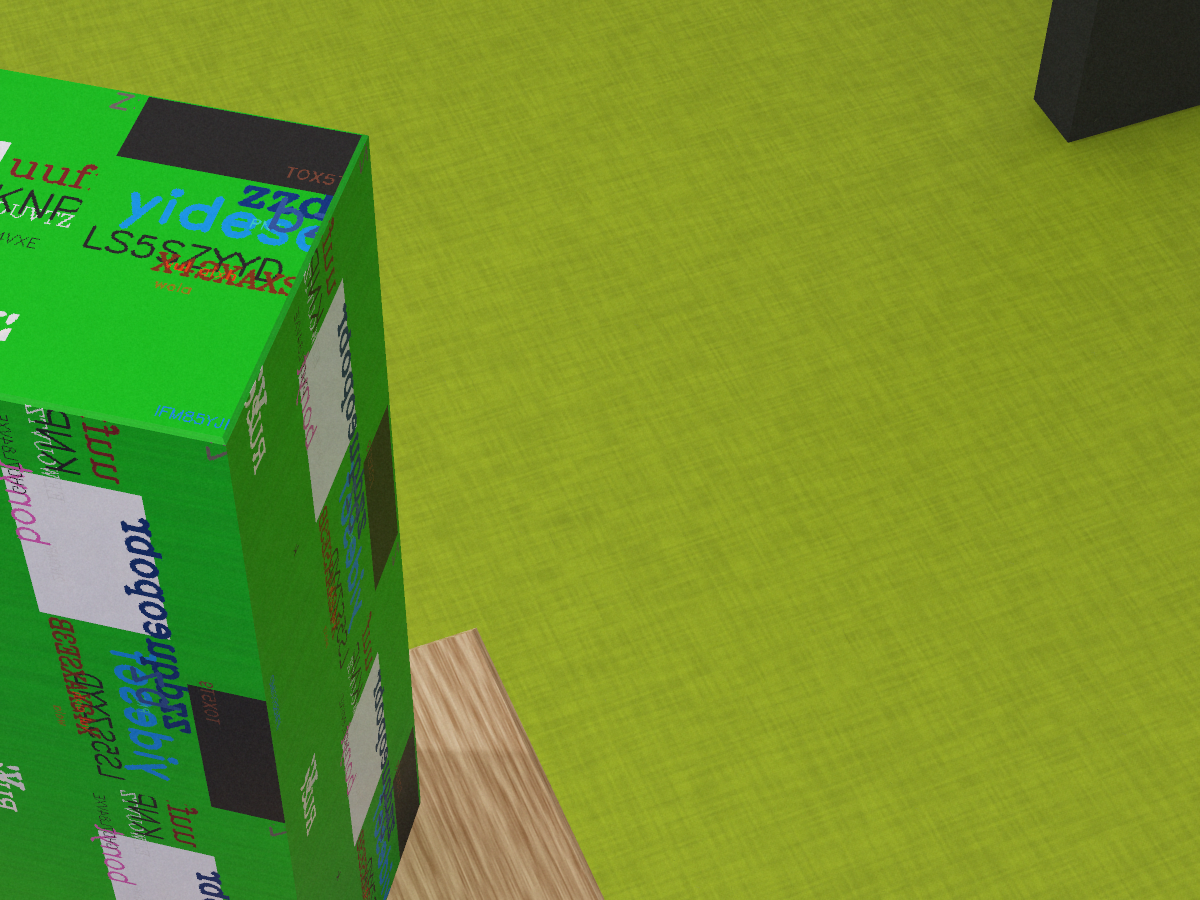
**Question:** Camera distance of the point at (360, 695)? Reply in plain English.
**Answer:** The z-distance from the camera to the point at (360, 695) is 49.1 centimeters.

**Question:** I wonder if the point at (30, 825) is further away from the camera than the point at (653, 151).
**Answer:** no

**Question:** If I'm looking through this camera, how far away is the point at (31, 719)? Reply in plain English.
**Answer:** The z-distance from the camera to the point at (31, 719) is 44.5 centimeters.

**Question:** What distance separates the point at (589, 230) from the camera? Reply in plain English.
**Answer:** The picture puts the point at (589, 230) at a depth of 190.8 centimeters.

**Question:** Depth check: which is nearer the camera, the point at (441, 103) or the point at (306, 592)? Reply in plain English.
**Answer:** Looking at the point at (441, 103) and the point at (306, 592), what sits nearer the lens is the point at (306, 592).

